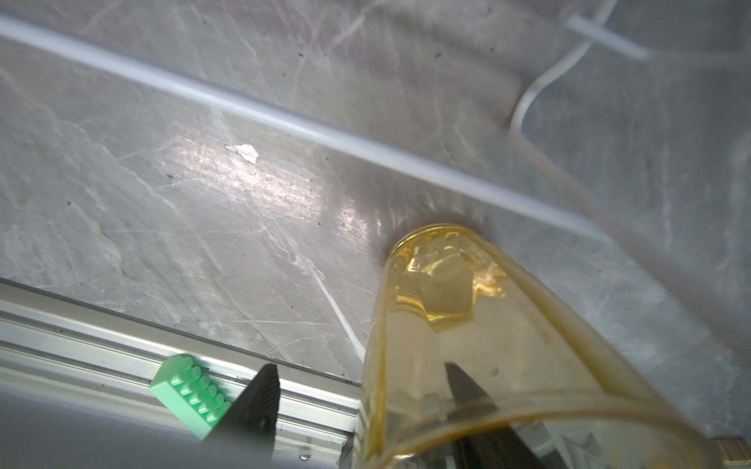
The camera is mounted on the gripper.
Query: From the wrist cam's point of view, where is the green clip at x=191, y=390 relative to the gripper's aim, horizontally and vertically? (in centimetres)
Result: Left 11.3 centimeters / down 7.9 centimeters
Query: How far does the hand need to go straight ahead to be even with the green clip at x=191, y=390? (in centimetres)
Result: 4.8 centimeters
